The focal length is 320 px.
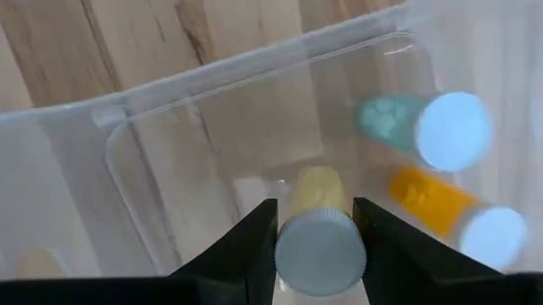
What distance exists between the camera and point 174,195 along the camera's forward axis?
0.546 ft

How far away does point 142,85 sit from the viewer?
0.506ft

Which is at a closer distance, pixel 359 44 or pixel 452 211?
pixel 452 211

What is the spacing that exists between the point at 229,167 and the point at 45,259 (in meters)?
0.108

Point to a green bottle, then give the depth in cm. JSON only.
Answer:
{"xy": [424, 128], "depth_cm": 9.8}

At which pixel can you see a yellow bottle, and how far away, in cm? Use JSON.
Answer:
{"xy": [319, 245], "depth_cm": 8.3}

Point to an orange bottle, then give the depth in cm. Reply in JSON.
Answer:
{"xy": [454, 215], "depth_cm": 11.5}

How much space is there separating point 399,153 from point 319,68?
0.209 ft

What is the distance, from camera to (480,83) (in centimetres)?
16.4

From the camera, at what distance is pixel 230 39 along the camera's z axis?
0.152 metres

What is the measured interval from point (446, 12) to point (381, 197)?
10.2 cm

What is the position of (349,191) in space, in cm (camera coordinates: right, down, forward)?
(4.3, 2.1, 17.1)

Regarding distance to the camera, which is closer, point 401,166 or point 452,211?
point 452,211

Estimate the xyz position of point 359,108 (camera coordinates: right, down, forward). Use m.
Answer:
(0.046, -0.023, 0.162)

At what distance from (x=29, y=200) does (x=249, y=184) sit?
0.358 feet

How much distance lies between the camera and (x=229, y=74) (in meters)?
0.155

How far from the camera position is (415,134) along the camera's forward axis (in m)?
0.099

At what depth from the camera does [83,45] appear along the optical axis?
14.9cm

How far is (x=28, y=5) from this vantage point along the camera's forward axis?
14.5 centimetres

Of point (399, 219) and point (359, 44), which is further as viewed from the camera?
point (359, 44)
